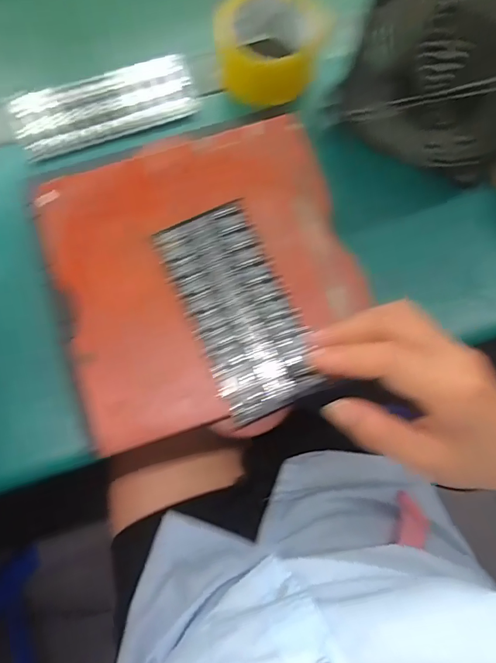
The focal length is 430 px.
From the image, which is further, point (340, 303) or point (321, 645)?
point (340, 303)

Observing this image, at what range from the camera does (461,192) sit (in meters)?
0.416

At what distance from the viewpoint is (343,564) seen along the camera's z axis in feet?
1.064

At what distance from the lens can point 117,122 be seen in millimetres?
411

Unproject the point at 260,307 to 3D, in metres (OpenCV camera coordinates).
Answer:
(0.008, -0.018, 0.337)

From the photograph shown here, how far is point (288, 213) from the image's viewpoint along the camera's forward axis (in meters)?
0.356

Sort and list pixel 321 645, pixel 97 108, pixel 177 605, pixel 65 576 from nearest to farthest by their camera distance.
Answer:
1. pixel 321 645
2. pixel 177 605
3. pixel 97 108
4. pixel 65 576

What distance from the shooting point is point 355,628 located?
24.0cm

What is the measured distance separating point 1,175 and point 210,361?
27.0 centimetres

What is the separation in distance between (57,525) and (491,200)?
0.988 metres

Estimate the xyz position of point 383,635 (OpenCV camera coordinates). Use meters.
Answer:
(0.071, 0.161, 0.233)

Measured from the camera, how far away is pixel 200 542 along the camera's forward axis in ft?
1.304

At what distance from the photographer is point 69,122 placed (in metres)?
0.406

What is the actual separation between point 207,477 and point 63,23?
61.7cm

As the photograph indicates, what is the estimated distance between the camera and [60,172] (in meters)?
0.375

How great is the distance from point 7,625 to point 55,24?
36.80 inches

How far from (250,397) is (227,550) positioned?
16.0 centimetres

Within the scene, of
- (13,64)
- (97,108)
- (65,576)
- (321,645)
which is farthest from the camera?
(65,576)

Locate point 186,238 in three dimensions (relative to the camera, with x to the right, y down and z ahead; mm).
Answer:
(-50, -74, 346)

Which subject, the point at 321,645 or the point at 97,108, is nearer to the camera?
the point at 321,645

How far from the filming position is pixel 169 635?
0.361 m

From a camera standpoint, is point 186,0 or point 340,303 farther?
point 186,0

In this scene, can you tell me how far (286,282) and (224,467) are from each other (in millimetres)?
265
